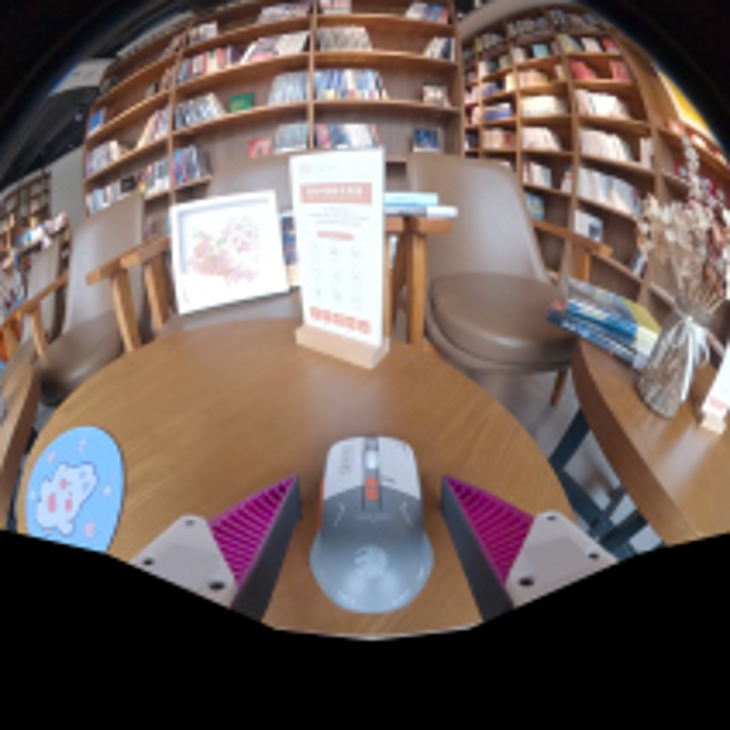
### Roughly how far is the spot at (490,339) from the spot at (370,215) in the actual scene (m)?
0.42

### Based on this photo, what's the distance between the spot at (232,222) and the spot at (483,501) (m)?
0.79

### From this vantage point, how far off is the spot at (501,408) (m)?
0.26

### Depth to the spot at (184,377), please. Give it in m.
0.30

